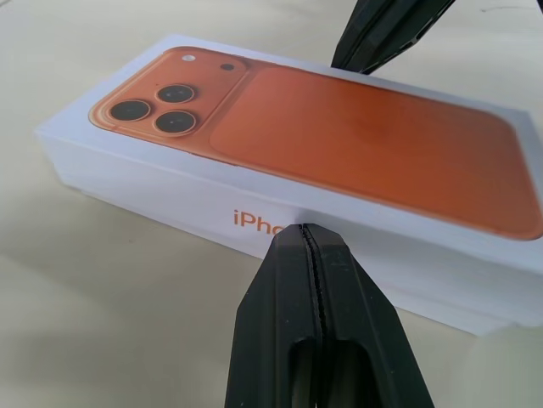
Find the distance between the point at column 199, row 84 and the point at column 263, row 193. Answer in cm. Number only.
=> 6.7
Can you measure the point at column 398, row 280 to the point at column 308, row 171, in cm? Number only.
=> 4.5
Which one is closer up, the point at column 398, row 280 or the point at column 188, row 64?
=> point at column 398, row 280
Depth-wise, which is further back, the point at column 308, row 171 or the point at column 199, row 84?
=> point at column 199, row 84
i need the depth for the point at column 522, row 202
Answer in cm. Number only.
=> 9.9
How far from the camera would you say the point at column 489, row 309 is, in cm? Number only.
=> 10.3
